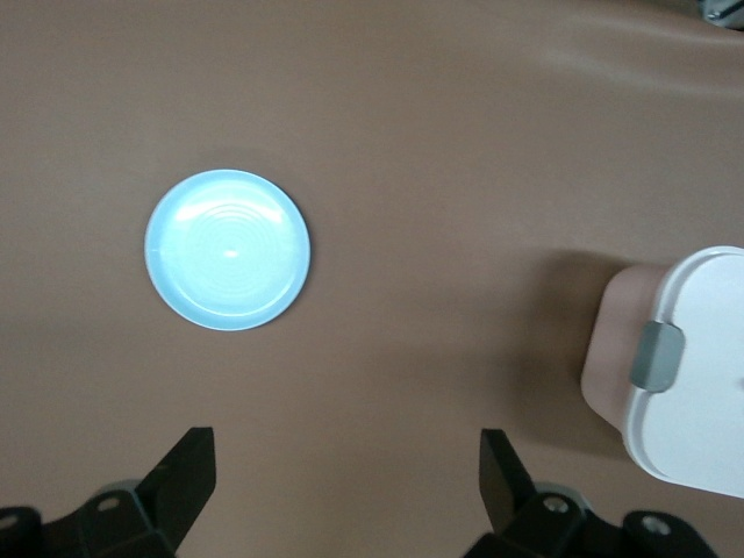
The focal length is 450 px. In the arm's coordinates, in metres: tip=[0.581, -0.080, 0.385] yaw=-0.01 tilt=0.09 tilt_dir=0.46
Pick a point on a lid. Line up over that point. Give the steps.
Lid: pixel (682, 435)
Going straight down, the gripper lands at: (343, 319)
Error right in the picture ≈ 0.325 m
Error up in the picture ≈ -0.104 m
Picture right, in the arm's axes = (cos(yaw), sin(yaw)) = (cos(-0.01), sin(-0.01)) = (1.000, -0.010)
Picture up, in the arm's axes = (-sin(yaw), cos(yaw)) = (0.010, 1.000)
Move = error right · picture right + error up · picture up = 0.325 · (1.000, -0.010) + (-0.104) · (0.010, 1.000) = (0.324, -0.107) m
Target = tip + move = (0.581, -0.080) + (0.324, -0.107) = (0.905, -0.187) m
Length of the move = √(0.324² + (-0.107)²) = 0.341 m
Already lined up (within 0.02 m)? 0.341 ≥ 0.02, so no
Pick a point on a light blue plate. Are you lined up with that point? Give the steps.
Light blue plate: pixel (226, 238)
Going straight down, the gripper lands at: (343, 319)
Error right in the picture ≈ -0.136 m
Error up in the picture ≈ 0.100 m
Picture right, in the arm's axes = (cos(yaw), sin(yaw)) = (cos(-0.01), sin(-0.01)) = (1.000, -0.010)
Picture up, in the arm's axes = (-sin(yaw), cos(yaw)) = (0.010, 1.000)
Move = error right · picture right + error up · picture up = -0.136 · (1.000, -0.010) + 0.100 · (0.010, 1.000) = (-0.135, 0.101) m
Target = tip + move = (0.581, -0.080) + (-0.135, 0.101) = (0.446, 0.021) m
Length of the move = √((-0.135)² + 0.101²) = 0.169 m
Lined up (within 0.02 m)? 0.169 ≥ 0.02, so no
